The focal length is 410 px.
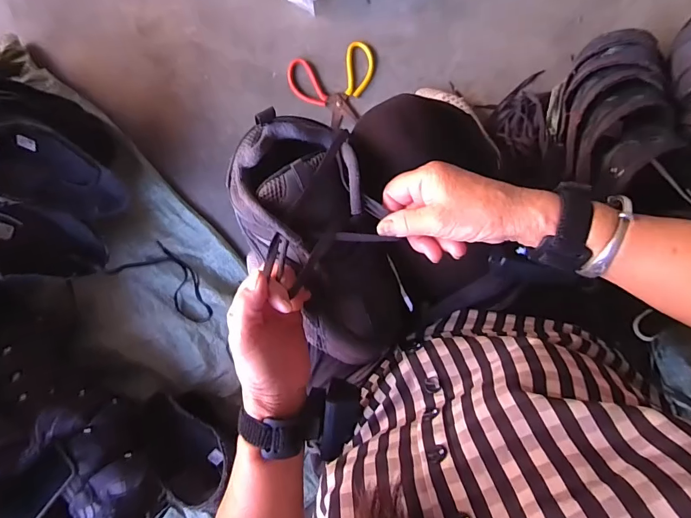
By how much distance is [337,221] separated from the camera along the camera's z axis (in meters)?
0.363

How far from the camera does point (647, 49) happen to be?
654 mm

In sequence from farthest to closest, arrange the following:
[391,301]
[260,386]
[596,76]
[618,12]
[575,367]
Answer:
1. [618,12]
2. [596,76]
3. [391,301]
4. [260,386]
5. [575,367]

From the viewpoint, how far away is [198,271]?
83.9cm

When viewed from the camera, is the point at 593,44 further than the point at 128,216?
No

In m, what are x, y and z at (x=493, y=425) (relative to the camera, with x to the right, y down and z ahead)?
(0.092, 0.104, 0.254)

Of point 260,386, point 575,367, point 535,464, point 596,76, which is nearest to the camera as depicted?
point 535,464

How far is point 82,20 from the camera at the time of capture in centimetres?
82.8

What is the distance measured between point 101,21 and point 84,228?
431 mm

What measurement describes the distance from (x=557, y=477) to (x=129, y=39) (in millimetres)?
981

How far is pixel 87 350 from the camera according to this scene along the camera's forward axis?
0.791 metres

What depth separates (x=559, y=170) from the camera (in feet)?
2.374

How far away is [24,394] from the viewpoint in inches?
26.98

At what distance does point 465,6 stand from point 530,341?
720 mm

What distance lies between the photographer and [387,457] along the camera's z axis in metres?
0.282

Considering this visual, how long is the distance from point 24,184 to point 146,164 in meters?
0.201

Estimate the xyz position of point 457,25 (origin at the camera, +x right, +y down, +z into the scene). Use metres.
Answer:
(0.216, -0.450, 0.786)

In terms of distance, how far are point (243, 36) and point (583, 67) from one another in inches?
24.26

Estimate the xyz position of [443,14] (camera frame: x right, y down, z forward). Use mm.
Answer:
(187, -467, 778)

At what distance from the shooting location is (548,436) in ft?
0.792

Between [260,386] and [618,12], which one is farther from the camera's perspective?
[618,12]

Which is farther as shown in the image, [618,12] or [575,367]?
[618,12]

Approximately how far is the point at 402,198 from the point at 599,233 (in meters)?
0.149
